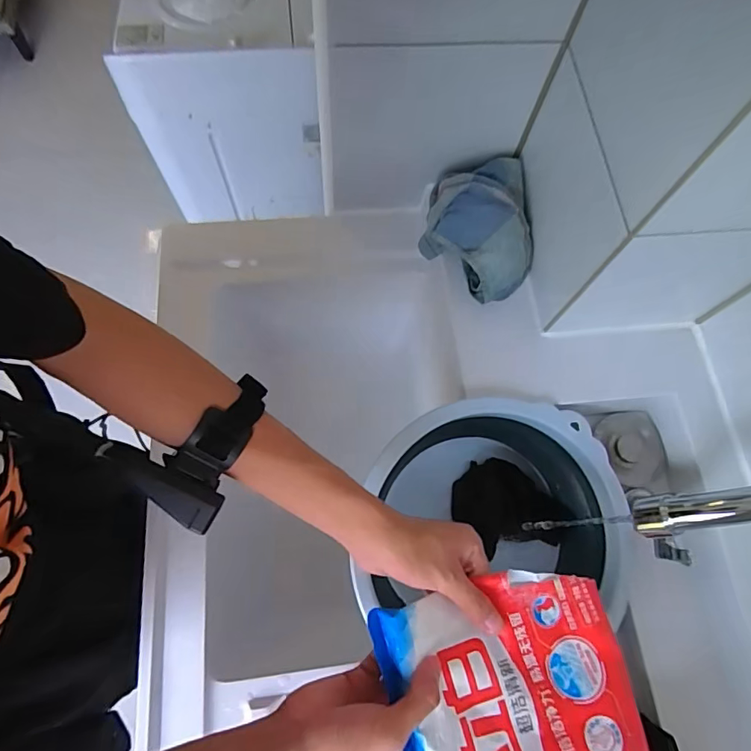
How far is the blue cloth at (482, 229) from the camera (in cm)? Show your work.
Edges: (484, 161), (484, 304)
Actual size ≈ 16.0 cm
Size in pixels = 304 - 161 = 143 px
Focal length ≈ 480 px
Depth = focal length * actual size / size in pixels = 480 * 16.0 / 143 = 53.7 cm
